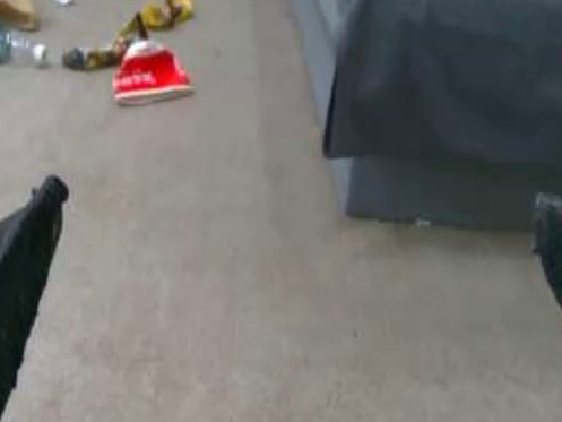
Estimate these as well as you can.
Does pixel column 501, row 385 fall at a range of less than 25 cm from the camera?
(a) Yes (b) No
(b) No
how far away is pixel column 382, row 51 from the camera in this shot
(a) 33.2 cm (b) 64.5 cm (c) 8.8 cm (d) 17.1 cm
(b) 64.5 cm
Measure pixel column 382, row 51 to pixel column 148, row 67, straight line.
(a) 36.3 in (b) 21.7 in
(b) 21.7 in
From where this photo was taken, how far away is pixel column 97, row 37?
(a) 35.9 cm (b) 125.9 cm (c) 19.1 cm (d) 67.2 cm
(b) 125.9 cm
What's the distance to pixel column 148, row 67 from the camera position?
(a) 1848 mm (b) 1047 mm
(b) 1047 mm
